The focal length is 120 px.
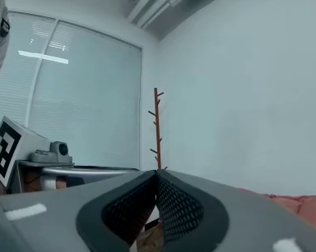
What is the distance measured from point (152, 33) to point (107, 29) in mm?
689

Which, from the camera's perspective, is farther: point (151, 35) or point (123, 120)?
point (151, 35)

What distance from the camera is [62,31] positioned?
2.762 feet

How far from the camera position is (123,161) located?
1.265 m

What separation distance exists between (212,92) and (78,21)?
1.563 metres

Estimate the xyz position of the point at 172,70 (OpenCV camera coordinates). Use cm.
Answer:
(17.3, -67.1, 138.4)

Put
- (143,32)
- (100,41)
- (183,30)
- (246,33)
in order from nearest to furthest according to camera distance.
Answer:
1. (246,33)
2. (100,41)
3. (183,30)
4. (143,32)

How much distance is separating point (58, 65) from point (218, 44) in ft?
4.878

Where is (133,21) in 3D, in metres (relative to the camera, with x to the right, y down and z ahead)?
(-0.341, -1.405, 1.320)

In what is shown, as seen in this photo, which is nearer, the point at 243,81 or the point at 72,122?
the point at 243,81

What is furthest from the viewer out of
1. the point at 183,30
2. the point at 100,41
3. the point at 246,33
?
the point at 183,30

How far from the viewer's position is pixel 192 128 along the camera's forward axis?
1.159 m

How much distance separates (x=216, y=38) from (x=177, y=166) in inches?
53.09

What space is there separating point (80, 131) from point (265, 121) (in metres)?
1.457

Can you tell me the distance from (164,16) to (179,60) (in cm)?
92.0

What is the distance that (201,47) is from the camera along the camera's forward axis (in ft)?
3.483

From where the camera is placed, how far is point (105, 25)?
110.3 cm

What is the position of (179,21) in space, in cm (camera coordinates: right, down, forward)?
(28.5, -137.5, 127.2)

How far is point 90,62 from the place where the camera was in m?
1.048

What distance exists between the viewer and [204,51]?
1.035m

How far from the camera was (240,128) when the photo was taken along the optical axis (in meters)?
0.819

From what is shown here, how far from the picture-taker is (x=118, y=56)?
48.70 inches

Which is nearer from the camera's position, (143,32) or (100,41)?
(100,41)
